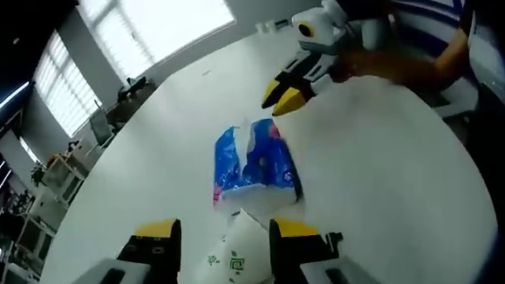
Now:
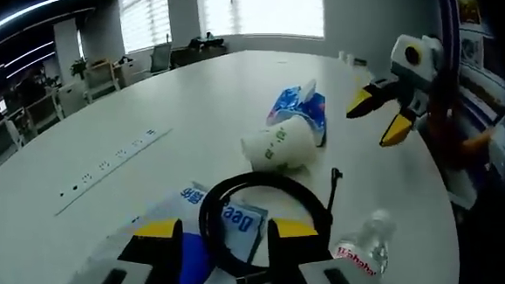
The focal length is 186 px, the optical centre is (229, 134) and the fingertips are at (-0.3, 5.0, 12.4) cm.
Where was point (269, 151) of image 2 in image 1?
out of view
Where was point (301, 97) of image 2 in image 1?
[241, 153]
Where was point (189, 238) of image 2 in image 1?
out of view
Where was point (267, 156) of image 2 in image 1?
out of view
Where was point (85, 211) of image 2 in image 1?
out of view
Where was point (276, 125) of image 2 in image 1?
[227, 242]
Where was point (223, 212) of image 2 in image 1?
out of view
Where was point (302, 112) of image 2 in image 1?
[251, 183]
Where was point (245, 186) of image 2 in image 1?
out of view
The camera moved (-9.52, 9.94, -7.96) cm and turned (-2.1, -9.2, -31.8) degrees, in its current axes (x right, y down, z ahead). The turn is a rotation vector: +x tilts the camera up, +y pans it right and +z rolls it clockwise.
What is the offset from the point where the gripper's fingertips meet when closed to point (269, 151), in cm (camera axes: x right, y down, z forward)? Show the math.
Same point in image 1: out of view, so can't triangulate
Depth ≈ 21.5 cm
Right of the camera = (x - centre x) · depth / focal length = (269 - 229) · 21.5 / 186 = 4.6 cm
Down from the camera = (y - centre y) · depth / focal length = (151 - 134) · 21.5 / 186 = 2.0 cm
From the fingertips = (right, down, depth) - fingertips = (4.6, 2.0, 21.5) - (-0.3, 5.0, 12.4) = (4.9, -3.0, 9.1) cm
Between the fingers? no
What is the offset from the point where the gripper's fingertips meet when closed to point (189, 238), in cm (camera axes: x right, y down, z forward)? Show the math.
Same point in image 1: out of view, so can't triangulate
Depth ≈ 14.9 cm
Right of the camera ≈ -3.6 cm
Down from the camera ≈ 9.5 cm
From the fingertips = (right, down, depth) - fingertips = (-3.6, 9.5, 14.9) - (-0.3, 5.0, 12.4) = (-3.3, 4.5, 2.5) cm
Between the fingers? no
